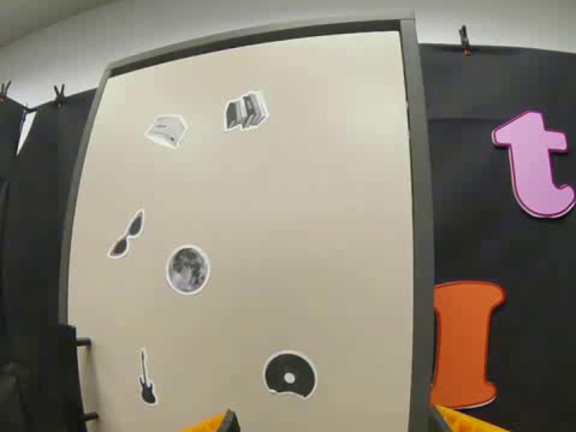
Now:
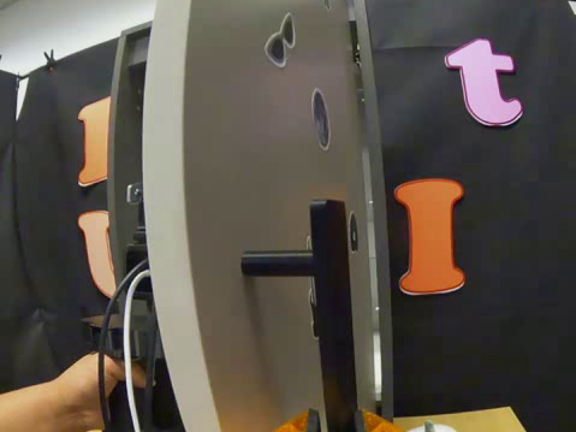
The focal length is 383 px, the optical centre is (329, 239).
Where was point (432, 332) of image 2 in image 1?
hidden
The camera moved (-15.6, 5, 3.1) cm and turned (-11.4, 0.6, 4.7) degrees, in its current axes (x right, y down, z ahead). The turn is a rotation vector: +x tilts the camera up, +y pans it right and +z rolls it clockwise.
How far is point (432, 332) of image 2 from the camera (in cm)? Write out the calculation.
Match in image 1: hidden, so can't triangulate
Estimated depth ≈ 93.7 cm
